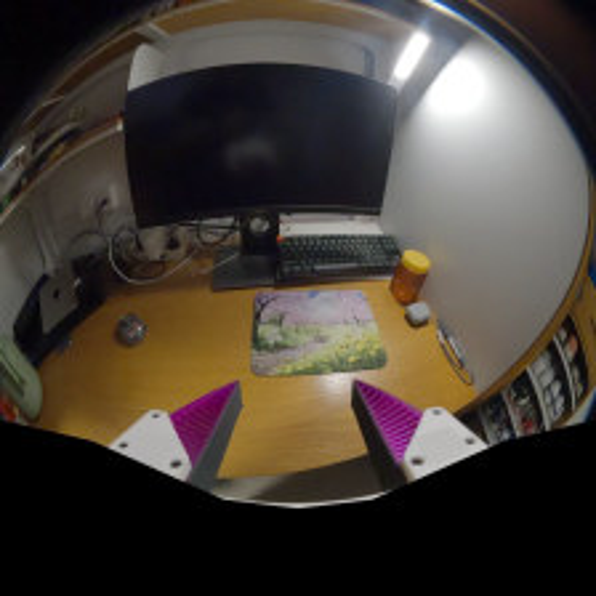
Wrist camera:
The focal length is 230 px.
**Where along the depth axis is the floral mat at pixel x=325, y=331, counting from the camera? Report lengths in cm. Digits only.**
47.9

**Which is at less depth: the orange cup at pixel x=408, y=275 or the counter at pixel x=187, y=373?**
counter

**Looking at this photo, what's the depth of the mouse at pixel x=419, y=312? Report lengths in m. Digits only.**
0.496

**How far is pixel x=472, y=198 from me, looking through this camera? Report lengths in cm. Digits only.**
34.8

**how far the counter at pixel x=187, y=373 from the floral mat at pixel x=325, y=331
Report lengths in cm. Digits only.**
29.0

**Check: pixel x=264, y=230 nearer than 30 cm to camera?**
No.

